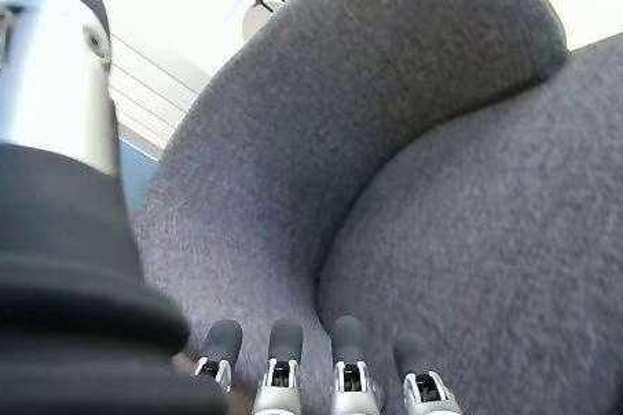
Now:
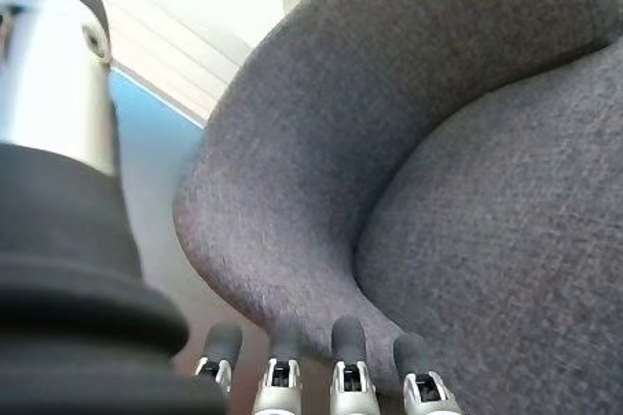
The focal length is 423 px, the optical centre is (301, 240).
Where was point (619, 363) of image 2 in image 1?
[574, 405]
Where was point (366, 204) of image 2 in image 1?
[327, 234]
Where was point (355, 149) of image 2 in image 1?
[314, 180]
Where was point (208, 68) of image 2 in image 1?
[163, 94]
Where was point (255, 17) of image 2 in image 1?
[214, 48]
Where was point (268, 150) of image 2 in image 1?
[225, 183]
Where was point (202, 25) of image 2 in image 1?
[161, 56]
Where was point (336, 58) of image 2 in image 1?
[290, 91]
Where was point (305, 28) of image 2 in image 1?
[259, 62]
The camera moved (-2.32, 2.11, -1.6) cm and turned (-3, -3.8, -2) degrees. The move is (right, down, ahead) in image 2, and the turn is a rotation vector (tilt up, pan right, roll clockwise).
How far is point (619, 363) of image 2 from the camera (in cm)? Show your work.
In image 1: (574, 405)
Lens distortion: too large to triangulate
Depth by eye ≈ 35.3 cm
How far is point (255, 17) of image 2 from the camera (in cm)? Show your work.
In image 1: (214, 48)
Lens distortion: small
Corrected for the turn = (214, 48) rotated by (3, 3.8, 2) degrees = (248, 20)
Shift in x = 248 - 255 = -7 px, too small to triangulate
Depth by eye ≈ 164.0 cm
